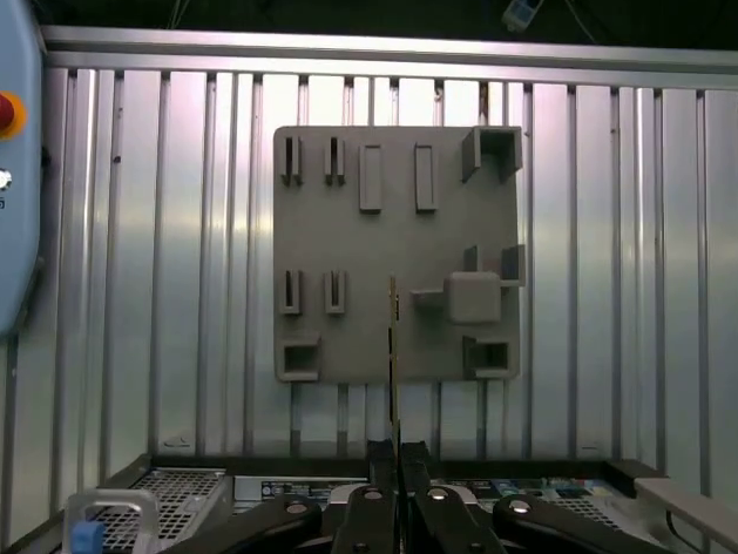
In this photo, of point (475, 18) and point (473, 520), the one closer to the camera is point (473, 520).
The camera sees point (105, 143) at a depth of 39.8 centimetres.
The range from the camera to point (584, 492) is 34.7 centimetres.
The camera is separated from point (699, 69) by 42.3 centimetres.
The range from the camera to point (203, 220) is 39.8 centimetres.
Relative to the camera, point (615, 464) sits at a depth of 37.0 centimetres.
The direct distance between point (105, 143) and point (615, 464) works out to 50.4 centimetres.
